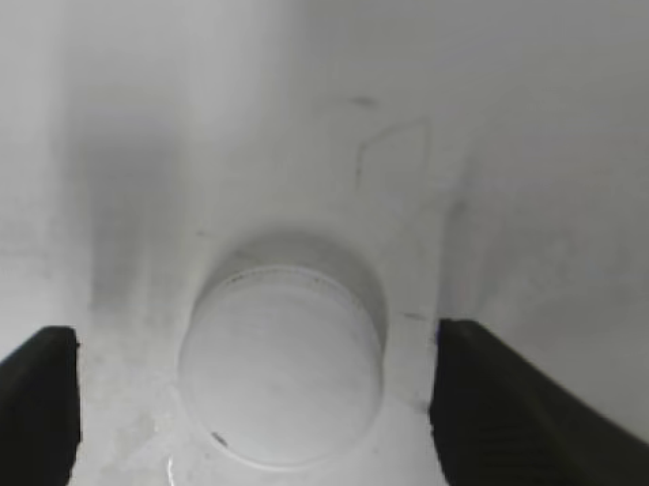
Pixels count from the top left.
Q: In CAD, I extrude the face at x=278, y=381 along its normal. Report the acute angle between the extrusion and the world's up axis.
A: 2 deg
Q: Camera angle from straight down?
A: 18 deg
